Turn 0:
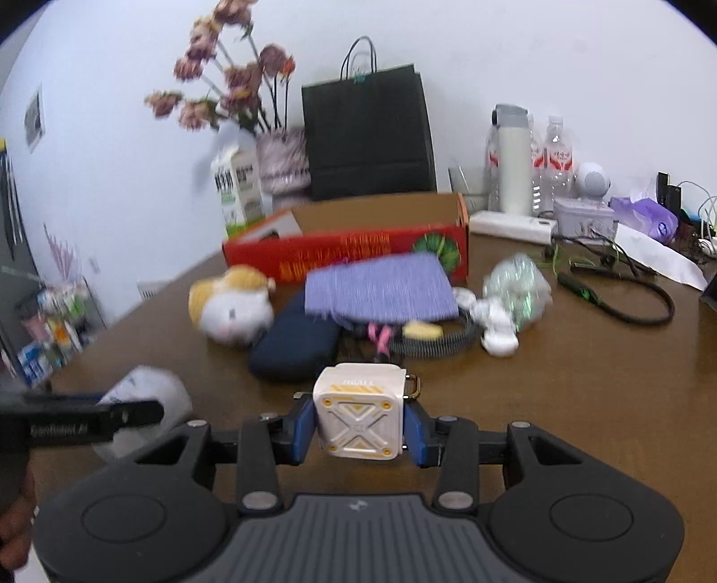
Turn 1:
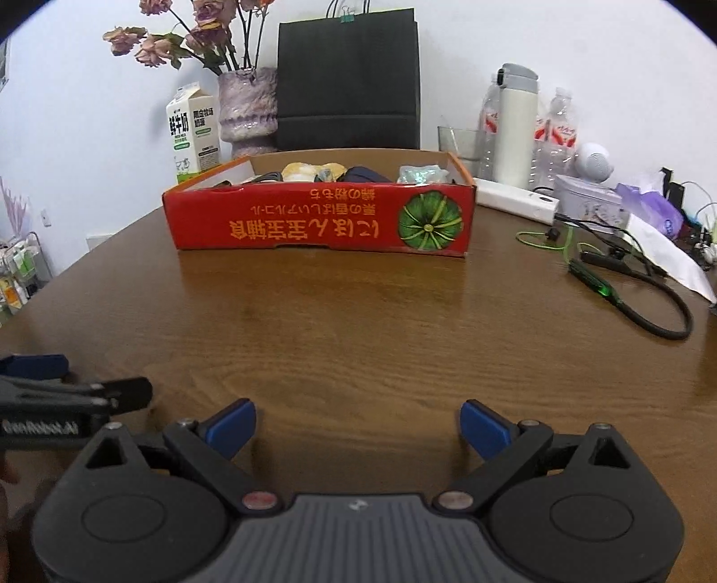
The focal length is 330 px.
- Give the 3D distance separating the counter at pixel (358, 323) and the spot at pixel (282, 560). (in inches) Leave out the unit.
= 7.5
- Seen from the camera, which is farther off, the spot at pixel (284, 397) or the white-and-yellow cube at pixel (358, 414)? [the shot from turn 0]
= spot at pixel (284, 397)
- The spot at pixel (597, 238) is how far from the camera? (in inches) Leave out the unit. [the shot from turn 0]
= 17.3
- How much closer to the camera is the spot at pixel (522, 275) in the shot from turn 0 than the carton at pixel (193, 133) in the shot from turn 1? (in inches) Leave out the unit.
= 8.8
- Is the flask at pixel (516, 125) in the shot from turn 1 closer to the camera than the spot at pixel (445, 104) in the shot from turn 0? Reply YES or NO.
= YES.
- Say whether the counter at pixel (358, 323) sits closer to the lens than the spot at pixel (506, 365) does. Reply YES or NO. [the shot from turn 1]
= NO.
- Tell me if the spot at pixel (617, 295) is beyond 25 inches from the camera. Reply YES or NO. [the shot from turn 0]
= NO.
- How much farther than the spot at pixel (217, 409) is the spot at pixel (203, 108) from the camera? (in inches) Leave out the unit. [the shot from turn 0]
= 11.7
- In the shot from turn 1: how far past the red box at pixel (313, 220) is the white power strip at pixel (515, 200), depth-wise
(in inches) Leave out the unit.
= 4.1
